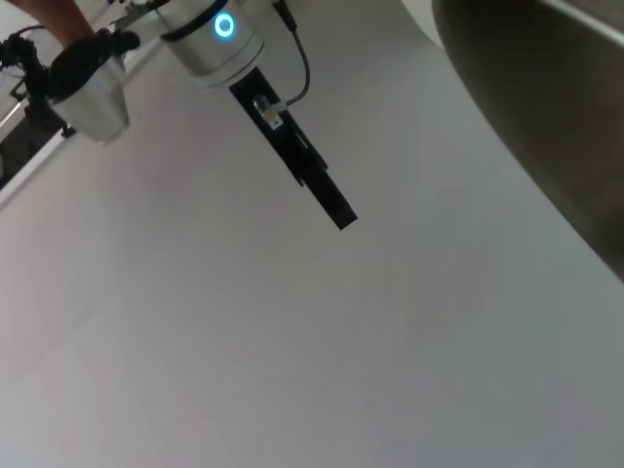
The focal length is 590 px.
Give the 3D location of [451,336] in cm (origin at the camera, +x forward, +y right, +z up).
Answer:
(51.5, 12.6, -8.7)

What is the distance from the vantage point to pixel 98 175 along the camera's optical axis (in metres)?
0.639

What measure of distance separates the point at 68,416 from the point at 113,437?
0.178 feet

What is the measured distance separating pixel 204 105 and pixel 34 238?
0.234 m

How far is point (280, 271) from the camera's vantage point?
1.854 ft

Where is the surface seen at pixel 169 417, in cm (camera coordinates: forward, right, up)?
(56.9, -13.0, -17.3)

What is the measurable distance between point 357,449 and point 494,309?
17.0cm

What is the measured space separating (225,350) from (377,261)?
0.167 meters

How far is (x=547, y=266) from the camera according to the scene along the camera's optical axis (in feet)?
1.653

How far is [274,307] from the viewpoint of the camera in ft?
1.839

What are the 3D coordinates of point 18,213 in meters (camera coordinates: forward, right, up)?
(0.660, -0.316, 0.026)

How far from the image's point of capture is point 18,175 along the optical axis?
67.0 cm

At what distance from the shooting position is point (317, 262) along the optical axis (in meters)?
0.557

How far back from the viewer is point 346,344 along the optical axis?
1.763 ft

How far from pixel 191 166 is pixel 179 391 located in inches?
8.83

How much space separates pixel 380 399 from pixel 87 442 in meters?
0.292

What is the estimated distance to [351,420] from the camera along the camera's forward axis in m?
0.526

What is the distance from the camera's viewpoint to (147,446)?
0.570m

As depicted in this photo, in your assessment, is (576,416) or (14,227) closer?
(576,416)
